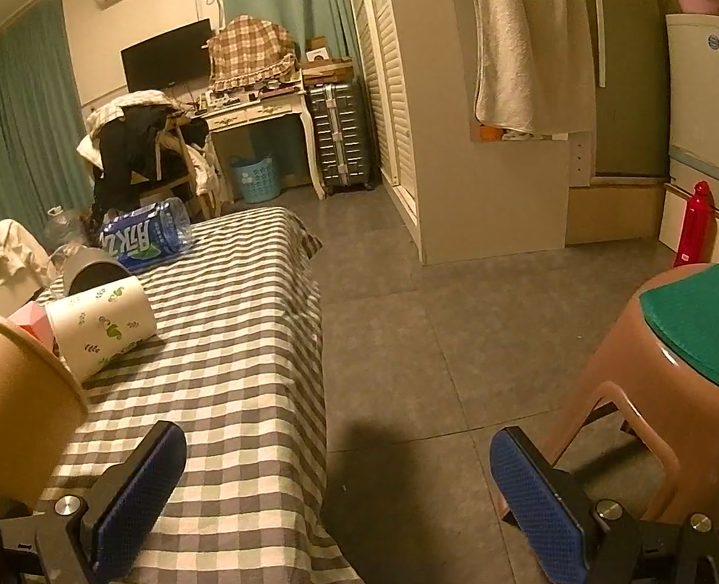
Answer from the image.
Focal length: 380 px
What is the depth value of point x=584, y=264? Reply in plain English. Looks like 1.281 metres.
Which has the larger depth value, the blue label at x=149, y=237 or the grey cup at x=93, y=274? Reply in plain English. The blue label lies farther out.
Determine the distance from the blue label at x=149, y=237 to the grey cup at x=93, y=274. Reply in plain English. Best guess: 0.144 metres.
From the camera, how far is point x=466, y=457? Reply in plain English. That's 0.706 metres.
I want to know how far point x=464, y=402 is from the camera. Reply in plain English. I'd estimate 0.833 metres.
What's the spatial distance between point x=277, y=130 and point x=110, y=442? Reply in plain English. Around 2.574 metres.
